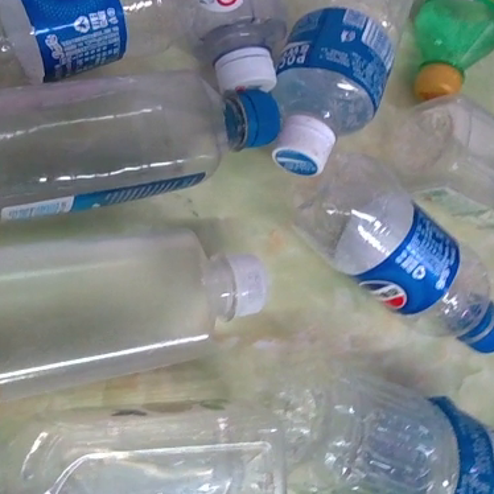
Which way along the image's horizontal axis does the green bottle at (461, 17) need to go to meet the POCARI SWEAT bottle at (334, 65)? Reply with left or right. Answer: left
In this photo, which way must the blue-capped bottle at (44, 17) travel vertically to reach the blue-labelled bottle at (74, 144): up or down? Answer: down
If the gripper wants to line up with the blue-capped bottle at (44, 17), which way should it move laterally? Answer: left
Based on this photo, does the blue-labelled bottle at (74, 144) appear left of the end effector? Return a boolean. Answer: true
Is the green bottle at (461, 17) down or up from the blue-labelled bottle at (74, 144), going by the image? Answer: up
Which way, closer to the camera or farther from it, must the green bottle at (461, 17) be carried to arrive at the blue-labelled bottle at (74, 144)? Answer: closer
The green bottle at (461, 17) is fixed in place. Closer to the camera or farther from it: which way does the blue-capped bottle at (44, 17) have to go to reach it? Answer: farther
